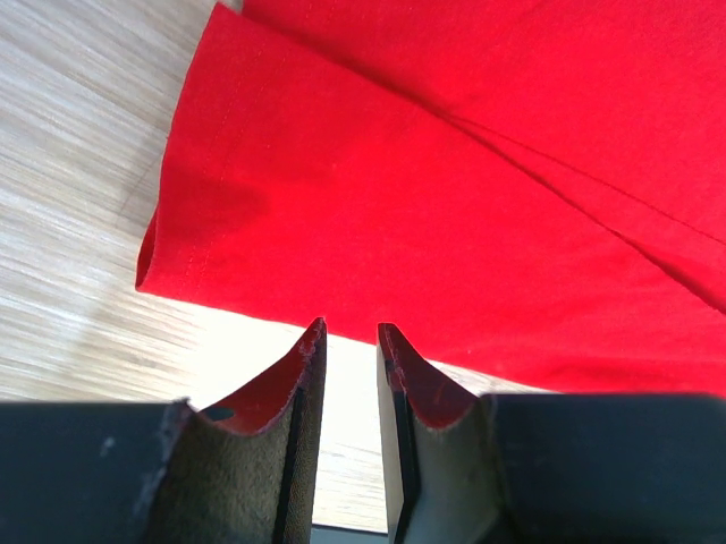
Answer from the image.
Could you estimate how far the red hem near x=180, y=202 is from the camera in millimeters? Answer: 145 millimetres.
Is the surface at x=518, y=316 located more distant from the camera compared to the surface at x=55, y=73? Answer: Yes.
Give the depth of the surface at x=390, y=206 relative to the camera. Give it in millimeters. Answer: 172 millimetres.
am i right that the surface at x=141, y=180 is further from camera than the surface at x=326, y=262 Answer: No.
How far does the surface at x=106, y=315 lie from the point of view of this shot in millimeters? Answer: 194 millimetres.
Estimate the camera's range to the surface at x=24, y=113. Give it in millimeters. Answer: 135 millimetres.
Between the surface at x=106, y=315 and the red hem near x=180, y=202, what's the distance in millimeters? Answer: 84 millimetres.
